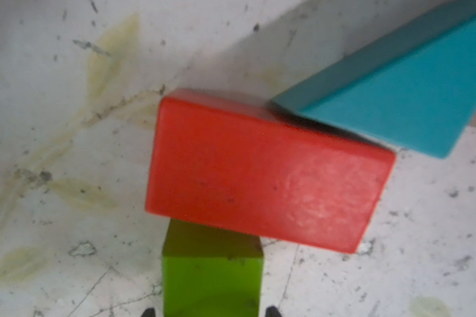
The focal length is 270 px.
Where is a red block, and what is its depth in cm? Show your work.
Pixel: (247, 173)
Edges: (153, 147), (377, 200)
Size in pixels = sqrt((377 - 153)^2 + (200 - 147)^2) = 230 px
Real size: about 5.8 cm
Distance = focal length * real size / size in pixels = 270 * 5.8 / 230 = 6.8 cm
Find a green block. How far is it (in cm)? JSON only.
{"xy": [212, 258], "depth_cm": 7.6}
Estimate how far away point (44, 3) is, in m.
0.081
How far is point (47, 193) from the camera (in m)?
0.101
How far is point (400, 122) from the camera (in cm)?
6.3
